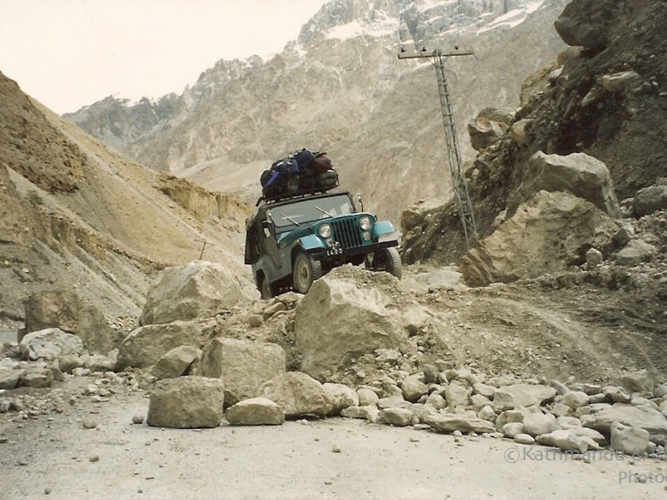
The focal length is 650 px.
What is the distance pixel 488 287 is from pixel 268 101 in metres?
43.1

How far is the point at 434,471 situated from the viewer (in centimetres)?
348

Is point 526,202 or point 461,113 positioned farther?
point 461,113

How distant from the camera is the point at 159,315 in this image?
738 cm

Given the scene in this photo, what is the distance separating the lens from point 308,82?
109 feet

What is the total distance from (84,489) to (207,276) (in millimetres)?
4472

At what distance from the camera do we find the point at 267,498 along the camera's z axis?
10.1ft

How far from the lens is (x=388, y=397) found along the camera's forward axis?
501 centimetres

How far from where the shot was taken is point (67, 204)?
28.5 meters

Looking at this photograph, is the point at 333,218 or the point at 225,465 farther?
the point at 333,218

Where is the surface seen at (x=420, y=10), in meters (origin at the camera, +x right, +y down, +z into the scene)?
(1.74, -4.80, 13.00)

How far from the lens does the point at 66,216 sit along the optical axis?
25351 millimetres

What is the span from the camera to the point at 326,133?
4377 cm

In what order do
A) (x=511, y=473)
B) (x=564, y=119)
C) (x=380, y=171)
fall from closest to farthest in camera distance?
(x=511, y=473), (x=564, y=119), (x=380, y=171)

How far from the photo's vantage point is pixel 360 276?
6363 millimetres

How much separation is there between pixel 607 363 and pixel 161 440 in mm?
3706

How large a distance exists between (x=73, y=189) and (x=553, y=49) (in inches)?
952

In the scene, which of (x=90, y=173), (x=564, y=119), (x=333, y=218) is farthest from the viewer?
(x=90, y=173)

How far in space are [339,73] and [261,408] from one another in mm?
21425

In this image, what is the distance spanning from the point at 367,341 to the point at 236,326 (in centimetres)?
153

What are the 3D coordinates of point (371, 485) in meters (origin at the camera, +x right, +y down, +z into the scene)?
(0.19, 1.18, 3.26)

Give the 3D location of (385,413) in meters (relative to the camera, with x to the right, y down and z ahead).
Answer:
(0.37, 1.16, 4.58)

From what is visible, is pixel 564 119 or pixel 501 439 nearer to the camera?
pixel 501 439
